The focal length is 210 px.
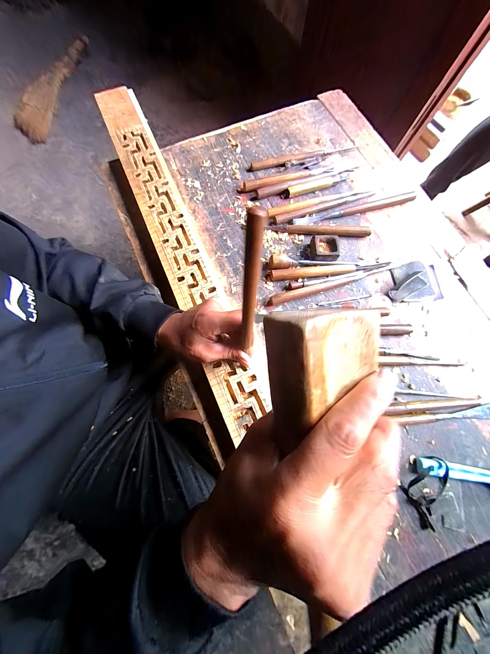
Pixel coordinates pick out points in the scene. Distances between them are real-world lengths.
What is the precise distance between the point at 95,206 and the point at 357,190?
1.111m

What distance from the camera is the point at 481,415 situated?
351mm

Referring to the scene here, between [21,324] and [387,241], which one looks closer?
[21,324]

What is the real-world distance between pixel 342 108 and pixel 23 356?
0.810 meters

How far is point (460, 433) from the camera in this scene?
0.349 metres

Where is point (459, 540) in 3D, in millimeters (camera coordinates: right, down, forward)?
(311, 310, 312)

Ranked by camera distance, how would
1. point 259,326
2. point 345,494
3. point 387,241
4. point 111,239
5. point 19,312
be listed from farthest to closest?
point 111,239, point 387,241, point 259,326, point 19,312, point 345,494

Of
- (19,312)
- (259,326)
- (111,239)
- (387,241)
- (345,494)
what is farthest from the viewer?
(111,239)

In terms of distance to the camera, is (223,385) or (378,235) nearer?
(223,385)

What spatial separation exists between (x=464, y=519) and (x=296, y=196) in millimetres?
619

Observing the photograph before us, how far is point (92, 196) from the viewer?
1.015 meters

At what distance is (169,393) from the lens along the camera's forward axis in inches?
31.35

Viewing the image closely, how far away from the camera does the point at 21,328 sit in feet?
0.728

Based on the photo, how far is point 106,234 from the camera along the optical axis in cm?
96.5

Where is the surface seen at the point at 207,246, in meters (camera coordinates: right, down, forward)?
(-0.073, -0.158, 0.421)

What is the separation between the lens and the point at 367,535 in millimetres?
115

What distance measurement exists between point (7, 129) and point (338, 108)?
1.653 metres

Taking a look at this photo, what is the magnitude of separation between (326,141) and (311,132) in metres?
0.045

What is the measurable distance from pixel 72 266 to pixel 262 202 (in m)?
0.365

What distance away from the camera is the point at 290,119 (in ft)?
1.664

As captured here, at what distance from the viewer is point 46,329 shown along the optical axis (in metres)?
0.255

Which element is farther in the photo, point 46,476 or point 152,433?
point 152,433

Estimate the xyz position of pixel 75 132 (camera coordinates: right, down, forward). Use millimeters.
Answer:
(-881, -1012, 1114)
